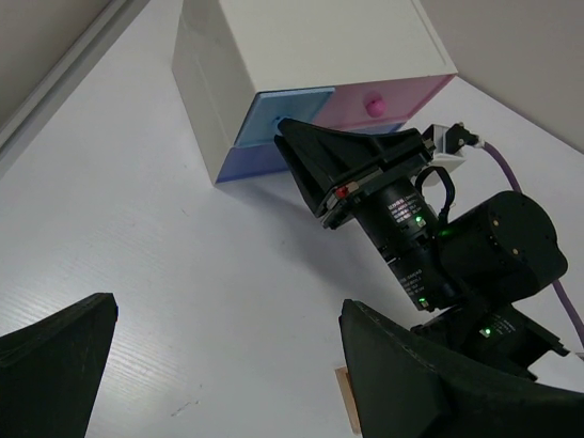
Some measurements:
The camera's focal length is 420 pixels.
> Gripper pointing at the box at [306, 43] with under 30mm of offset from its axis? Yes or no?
No.
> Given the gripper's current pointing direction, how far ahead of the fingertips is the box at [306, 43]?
297mm.
